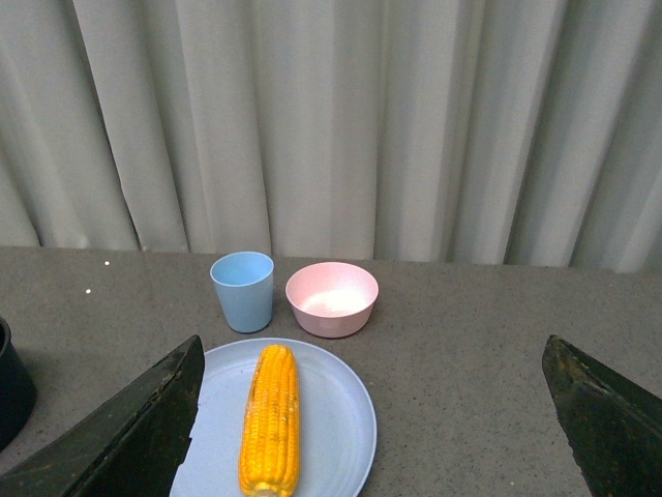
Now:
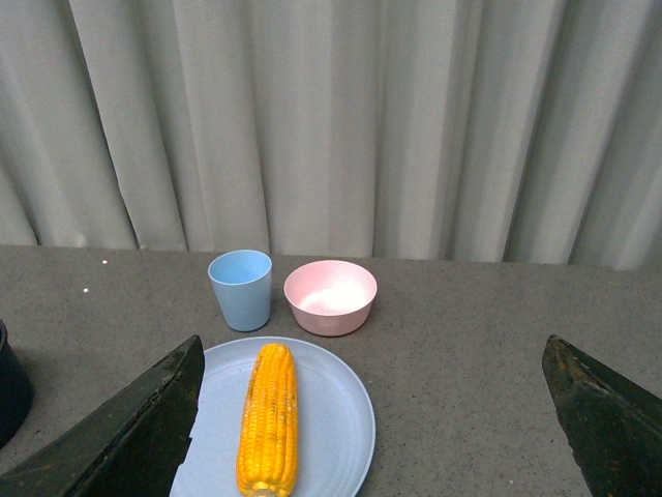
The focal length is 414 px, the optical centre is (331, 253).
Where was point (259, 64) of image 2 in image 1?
[261, 67]
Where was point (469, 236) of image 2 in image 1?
[470, 238]
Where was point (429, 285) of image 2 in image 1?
[430, 287]
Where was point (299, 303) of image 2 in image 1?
[300, 305]
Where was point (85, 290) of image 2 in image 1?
[87, 291]
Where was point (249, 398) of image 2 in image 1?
[251, 399]
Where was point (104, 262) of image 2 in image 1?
[107, 263]
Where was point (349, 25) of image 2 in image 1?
[351, 28]
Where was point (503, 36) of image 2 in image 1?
[504, 40]
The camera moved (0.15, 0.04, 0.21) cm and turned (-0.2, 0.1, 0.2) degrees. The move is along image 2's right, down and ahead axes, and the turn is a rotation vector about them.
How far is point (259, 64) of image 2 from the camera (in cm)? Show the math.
Match in image 1: (261, 67)
Lens distortion: small
With the camera's turn undone = (261, 67) rotated by (0.2, -0.1, -0.2) degrees = (259, 65)
Shift in y = 65 - 64 = 1 px, too small to triangulate
Estimated depth ≈ 55.5 cm
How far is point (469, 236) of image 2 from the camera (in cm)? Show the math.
Match in image 1: (470, 238)
Lens distortion: small
With the camera's turn undone = (470, 238) rotated by (0.2, -0.1, -0.2) degrees = (469, 236)
Shift in x = 469 - 469 = 0 px, too small to triangulate
Estimated depth ≈ 68.4 cm
